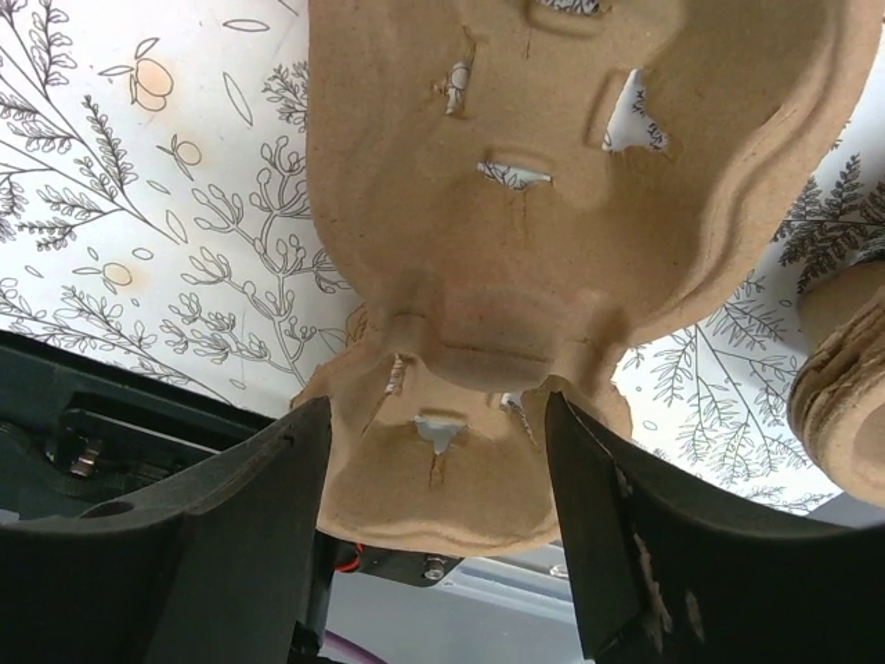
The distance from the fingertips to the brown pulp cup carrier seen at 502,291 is 3.7 cm.
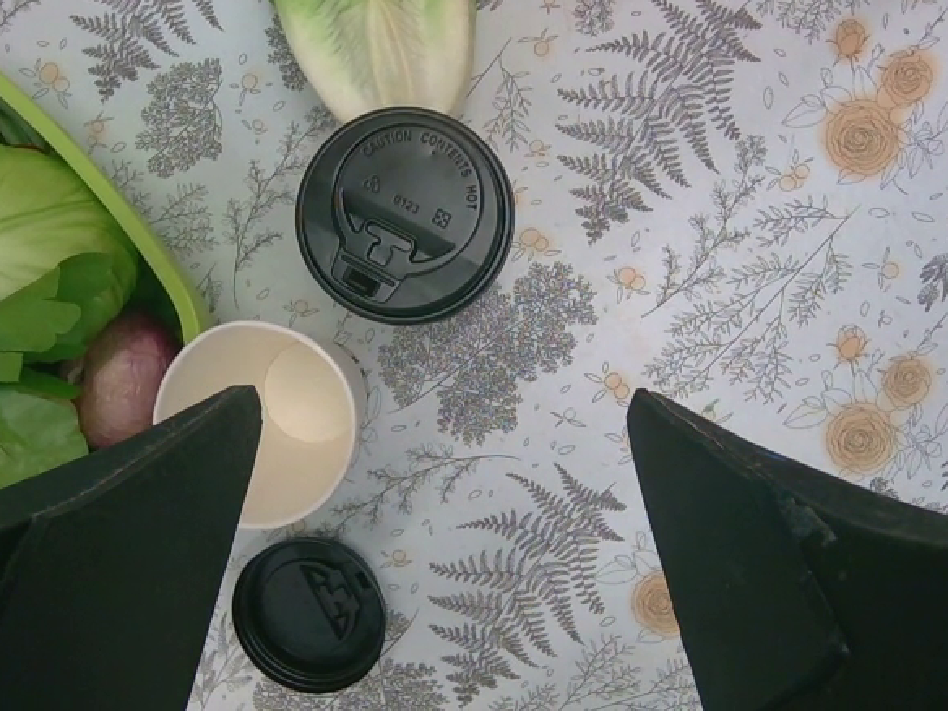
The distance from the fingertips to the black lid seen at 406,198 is 12.6 cm.
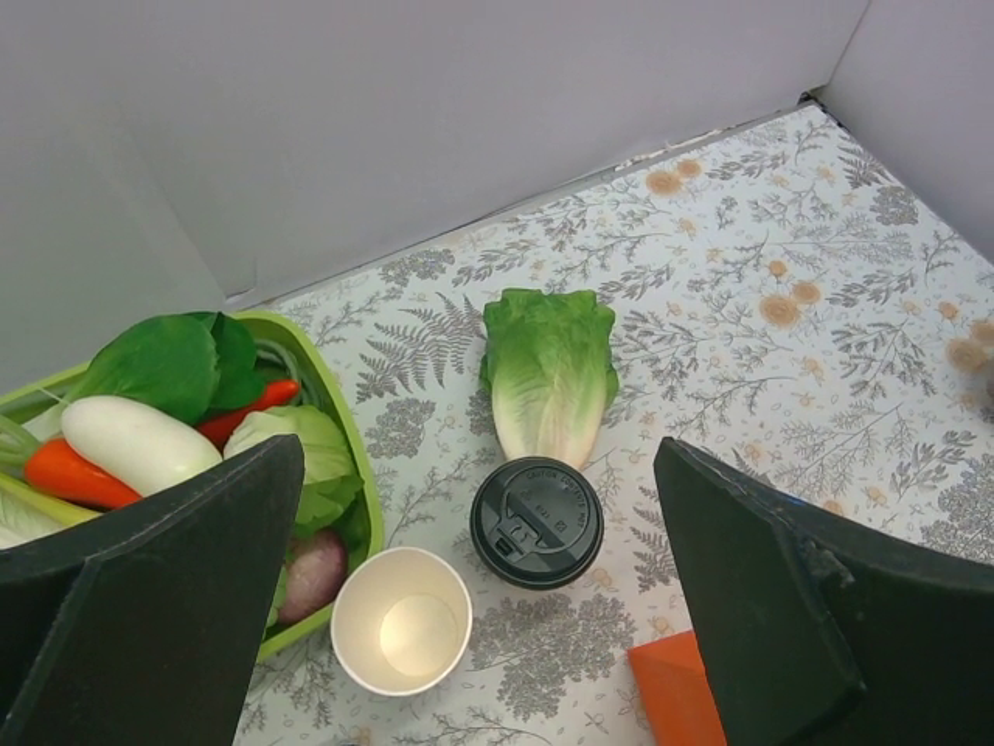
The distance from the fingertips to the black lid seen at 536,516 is 26.7 cm.
